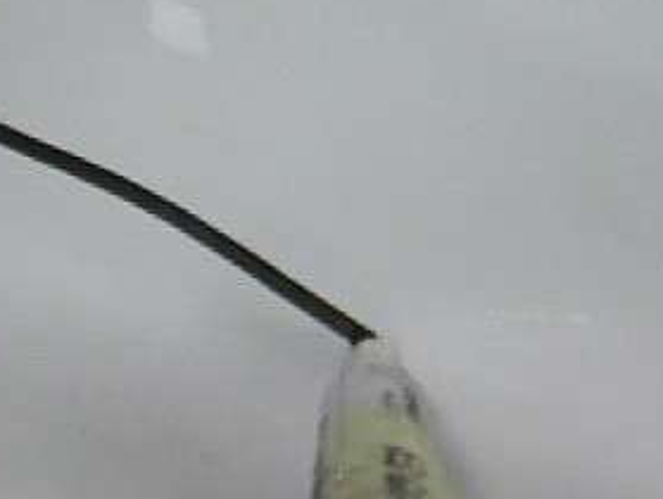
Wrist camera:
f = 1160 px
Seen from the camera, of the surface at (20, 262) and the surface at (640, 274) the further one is the surface at (20, 262).
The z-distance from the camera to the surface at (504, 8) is 6.5 inches.
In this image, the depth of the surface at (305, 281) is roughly 7.2 inches.
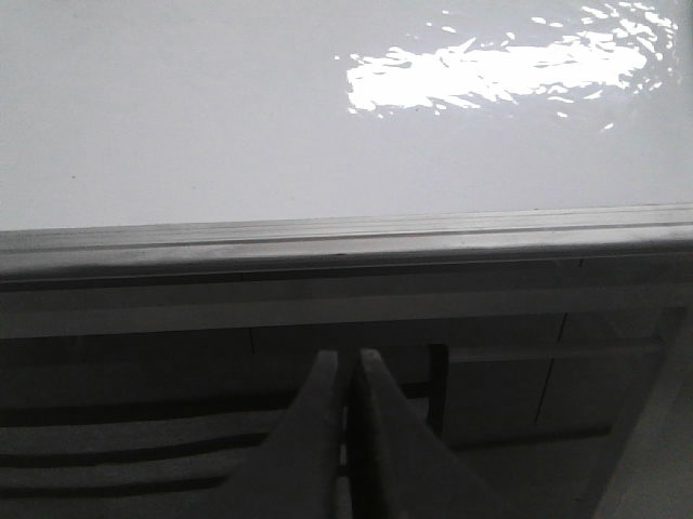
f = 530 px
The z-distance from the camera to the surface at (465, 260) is 9.3 inches.
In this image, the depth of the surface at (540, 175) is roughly 9.8 inches.
